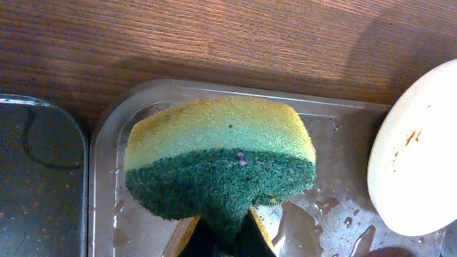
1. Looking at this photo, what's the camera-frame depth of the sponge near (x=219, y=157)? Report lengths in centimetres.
6.4 centimetres
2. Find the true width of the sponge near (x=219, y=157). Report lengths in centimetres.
5.6 centimetres
